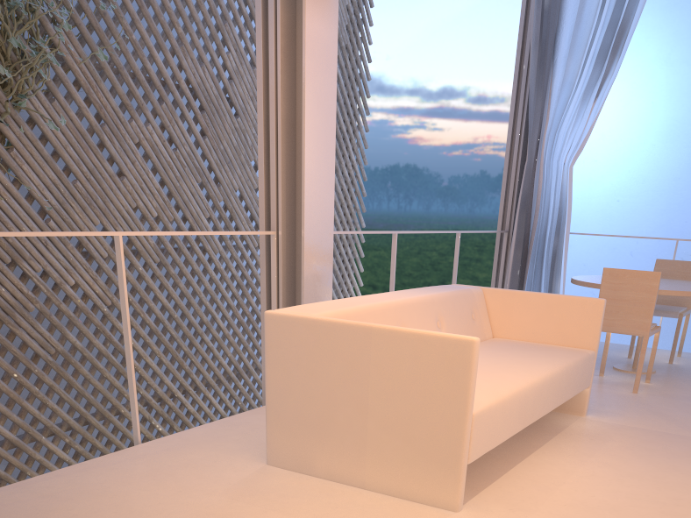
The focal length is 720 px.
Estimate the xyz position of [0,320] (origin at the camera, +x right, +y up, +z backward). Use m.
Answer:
(-1.43, -0.25, -3.16)

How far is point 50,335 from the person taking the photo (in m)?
3.37

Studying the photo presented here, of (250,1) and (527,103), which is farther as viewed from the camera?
(250,1)

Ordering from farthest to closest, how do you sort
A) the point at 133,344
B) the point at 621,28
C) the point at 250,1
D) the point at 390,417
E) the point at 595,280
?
the point at 250,1 → the point at 133,344 → the point at 621,28 → the point at 595,280 → the point at 390,417

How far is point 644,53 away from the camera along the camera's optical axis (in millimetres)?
9483

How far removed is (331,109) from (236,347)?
8.74 ft

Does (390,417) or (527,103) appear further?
(527,103)

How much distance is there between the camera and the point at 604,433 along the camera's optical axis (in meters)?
2.02

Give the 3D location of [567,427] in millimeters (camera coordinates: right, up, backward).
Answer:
(649, -461, -2073)

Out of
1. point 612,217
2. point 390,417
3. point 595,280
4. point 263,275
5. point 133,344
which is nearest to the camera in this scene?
point 390,417

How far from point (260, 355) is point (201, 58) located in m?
1.71

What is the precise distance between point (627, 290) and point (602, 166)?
7.51 metres

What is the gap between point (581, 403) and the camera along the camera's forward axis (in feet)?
7.24

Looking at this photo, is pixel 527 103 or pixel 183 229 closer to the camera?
pixel 527 103

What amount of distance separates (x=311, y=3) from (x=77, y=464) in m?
1.29

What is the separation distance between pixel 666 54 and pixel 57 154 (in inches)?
305

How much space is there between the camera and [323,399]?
5.11 ft

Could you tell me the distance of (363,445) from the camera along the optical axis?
4.94ft

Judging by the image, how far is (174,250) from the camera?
433cm

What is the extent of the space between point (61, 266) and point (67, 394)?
0.57 m

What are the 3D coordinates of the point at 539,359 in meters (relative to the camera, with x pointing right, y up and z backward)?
(0.51, -0.25, -1.94)

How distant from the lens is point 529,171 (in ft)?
12.0

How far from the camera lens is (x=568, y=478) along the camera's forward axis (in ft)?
5.32
